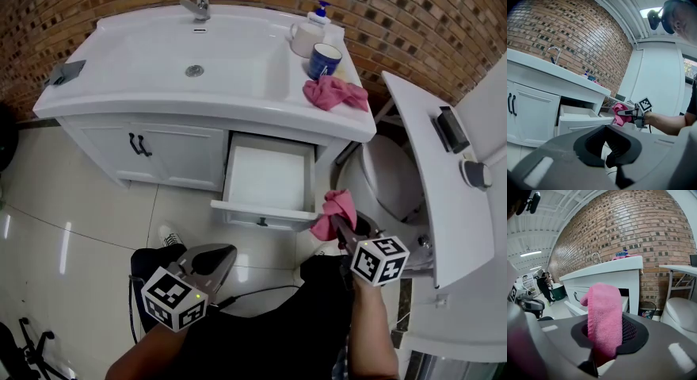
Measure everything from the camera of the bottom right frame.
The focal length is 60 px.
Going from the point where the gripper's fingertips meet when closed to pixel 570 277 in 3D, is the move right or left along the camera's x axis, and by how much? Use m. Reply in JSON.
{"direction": "left", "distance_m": 0.319}

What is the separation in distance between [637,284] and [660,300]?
0.700m

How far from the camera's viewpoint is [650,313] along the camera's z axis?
530 mm

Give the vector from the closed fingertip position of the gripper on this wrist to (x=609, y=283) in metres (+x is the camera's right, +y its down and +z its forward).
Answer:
(0.036, -0.058, 0.214)

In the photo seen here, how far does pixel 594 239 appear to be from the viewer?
78.1cm

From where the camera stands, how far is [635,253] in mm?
527

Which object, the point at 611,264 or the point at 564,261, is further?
the point at 564,261

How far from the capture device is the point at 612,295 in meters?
0.094

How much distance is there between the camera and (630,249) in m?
0.552

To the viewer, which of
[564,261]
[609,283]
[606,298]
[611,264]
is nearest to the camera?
[606,298]

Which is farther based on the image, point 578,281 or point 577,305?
point 577,305

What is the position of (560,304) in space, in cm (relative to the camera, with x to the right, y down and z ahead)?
(-153.9, 70.2, 180.3)

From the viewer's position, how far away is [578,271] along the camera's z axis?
406 millimetres

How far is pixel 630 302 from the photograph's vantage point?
0.908ft

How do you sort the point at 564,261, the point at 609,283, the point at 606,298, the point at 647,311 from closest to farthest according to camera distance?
the point at 606,298 < the point at 609,283 < the point at 647,311 < the point at 564,261

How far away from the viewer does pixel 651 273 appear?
19.52 inches

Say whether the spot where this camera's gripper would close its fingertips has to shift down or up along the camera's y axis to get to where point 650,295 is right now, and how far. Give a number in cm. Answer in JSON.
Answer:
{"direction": "down", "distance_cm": 9.0}

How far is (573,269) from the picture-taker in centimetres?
143.0

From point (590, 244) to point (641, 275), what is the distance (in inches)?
37.37

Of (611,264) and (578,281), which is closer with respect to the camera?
(611,264)

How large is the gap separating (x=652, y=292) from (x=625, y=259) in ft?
2.253

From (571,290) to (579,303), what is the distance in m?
0.203

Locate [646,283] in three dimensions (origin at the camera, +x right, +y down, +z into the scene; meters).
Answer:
(0.548, -0.019, 0.566)

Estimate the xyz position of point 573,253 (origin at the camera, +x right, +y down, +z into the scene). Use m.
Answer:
(-0.702, -0.760, 1.216)

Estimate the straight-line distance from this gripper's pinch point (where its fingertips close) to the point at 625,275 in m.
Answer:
0.200

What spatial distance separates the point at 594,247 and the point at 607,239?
24.8 centimetres

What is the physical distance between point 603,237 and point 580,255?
64.3 centimetres
